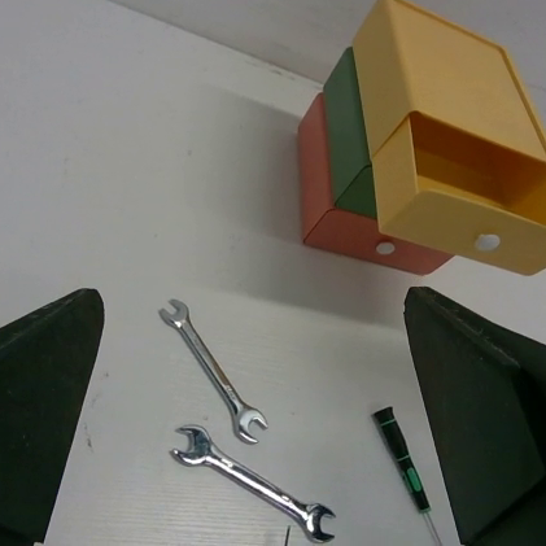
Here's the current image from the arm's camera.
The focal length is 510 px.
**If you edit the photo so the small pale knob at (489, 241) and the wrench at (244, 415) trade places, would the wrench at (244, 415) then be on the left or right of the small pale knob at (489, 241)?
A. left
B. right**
B

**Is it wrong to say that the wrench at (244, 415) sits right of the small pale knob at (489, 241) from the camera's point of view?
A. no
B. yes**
B

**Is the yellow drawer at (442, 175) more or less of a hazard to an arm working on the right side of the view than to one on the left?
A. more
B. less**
A

